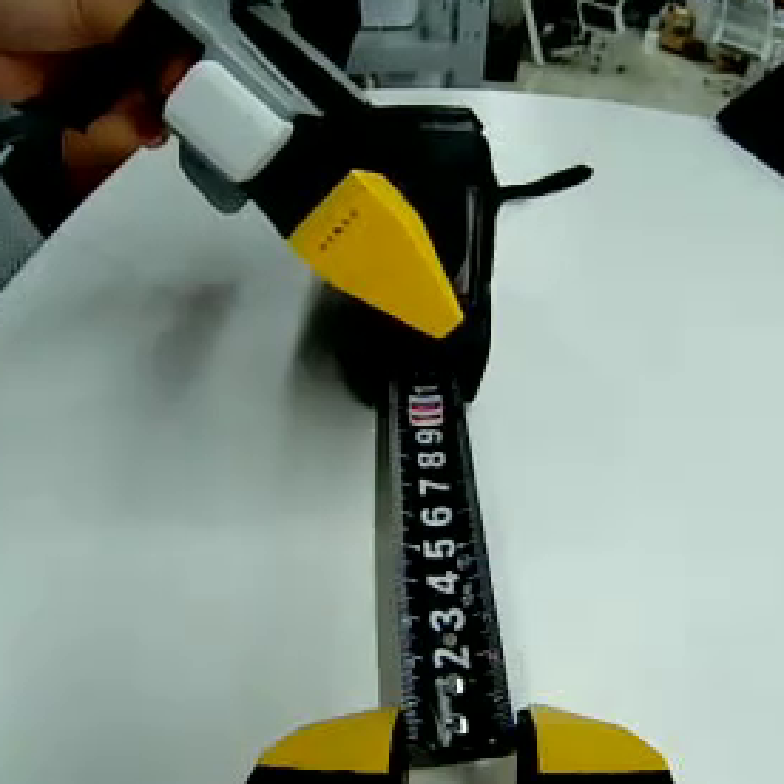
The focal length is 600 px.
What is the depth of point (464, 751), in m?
0.106
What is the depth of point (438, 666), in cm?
11.9
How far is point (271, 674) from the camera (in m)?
0.135
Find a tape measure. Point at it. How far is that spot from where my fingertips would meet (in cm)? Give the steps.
Where the fingertips would meet: at (483, 688), depth ≈ 12.5 cm
Tape measure: at (453, 700), depth ≈ 11.3 cm
Ahead = object depth − fingertip depth = 11.3 − 12.5 = -1.2 cm
Right of the fingertips ≈ -0.7 cm
Down from the fingertips ≈ -0.3 cm
Total distance = √(ahead² + right² + down²) = √((-1.2)² + (-0.7)² + (-0.3)²) = 1.4 cm
